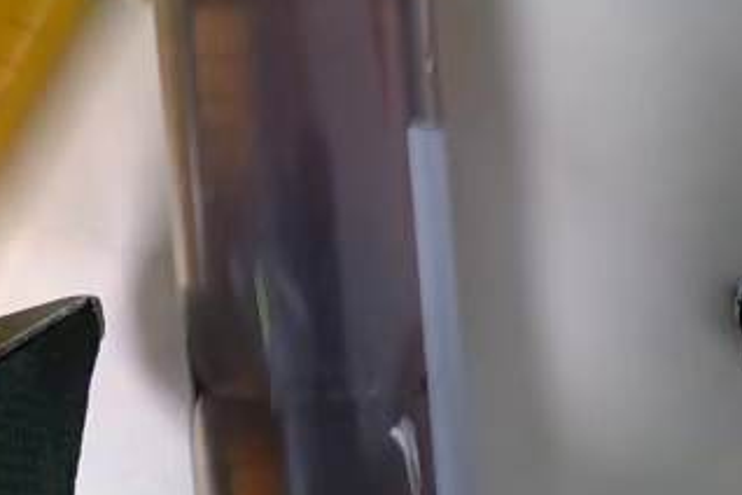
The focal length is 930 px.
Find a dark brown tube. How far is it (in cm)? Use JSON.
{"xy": [311, 384], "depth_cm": 8.8}
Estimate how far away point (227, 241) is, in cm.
9.0
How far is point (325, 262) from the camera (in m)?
0.087
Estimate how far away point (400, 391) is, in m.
0.089
